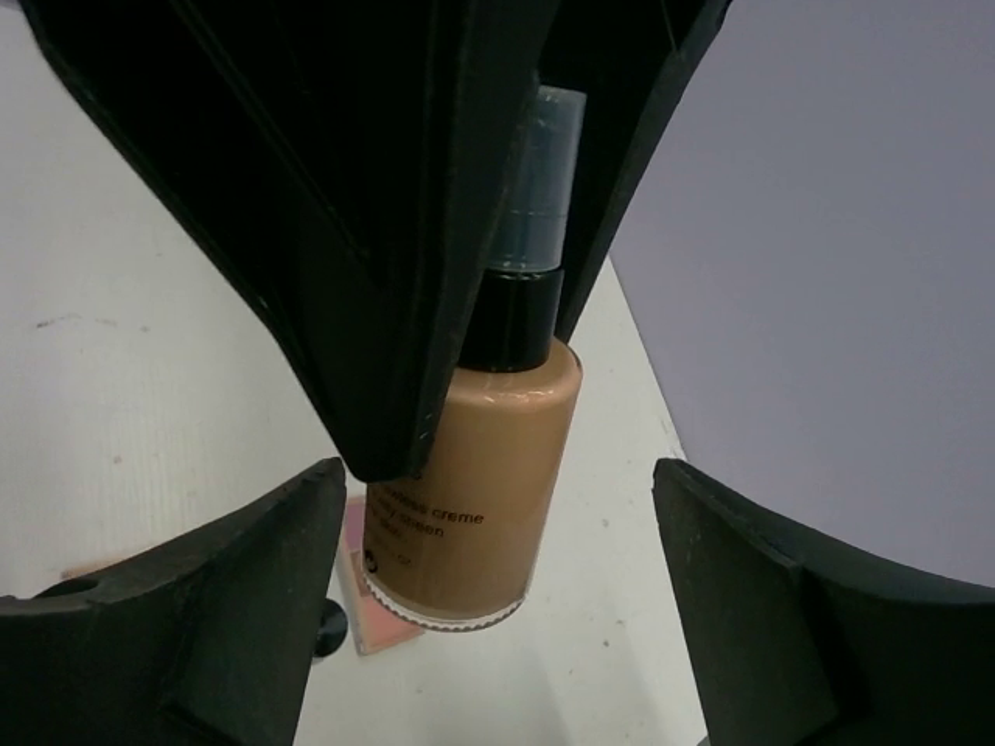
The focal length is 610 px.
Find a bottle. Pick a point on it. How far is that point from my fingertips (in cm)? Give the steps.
Where the fingertips would meet: at (496, 473), depth ≈ 14.9 cm
Bottle: at (454, 532), depth ≈ 10.8 cm
Ahead = object depth − fingertip depth = 10.8 − 14.9 = -4.1 cm
Right of the fingertips ≈ -0.7 cm
Down from the fingertips ≈ 0.4 cm
Straight-line distance = √(ahead² + right² + down²) = √((-4.1)² + (-0.7)² + 0.4²) = 4.2 cm
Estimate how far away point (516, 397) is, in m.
0.100
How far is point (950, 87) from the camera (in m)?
0.496
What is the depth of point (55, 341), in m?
0.374
